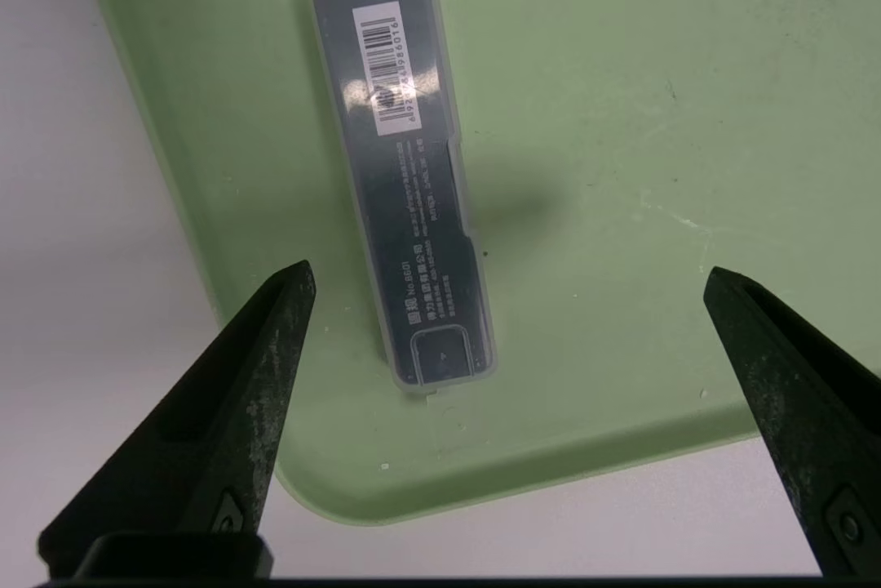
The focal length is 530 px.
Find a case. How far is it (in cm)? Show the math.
Position in the image: (411, 205)
Edges: (355, 197), (461, 178)
Span in pixels = √((461 − 355)² + (197 − 178)²) = 108 px
Physical span ≈ 3.2 cm
Depth = focal length × physical span / span in pixels = 530 × 3.2 / 108 = 15.7 cm
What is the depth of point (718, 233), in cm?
18.2
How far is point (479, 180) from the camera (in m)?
0.172
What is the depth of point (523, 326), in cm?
18.6
